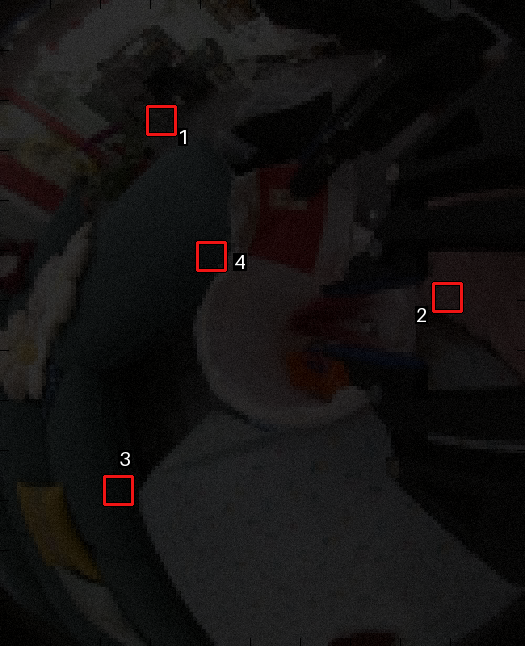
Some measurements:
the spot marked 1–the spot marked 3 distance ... 191.0in
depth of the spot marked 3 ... 21.4in
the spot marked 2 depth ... 7.5in
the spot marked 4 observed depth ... 20.8in
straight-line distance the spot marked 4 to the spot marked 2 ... 18.2in
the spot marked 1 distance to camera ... 117.2in
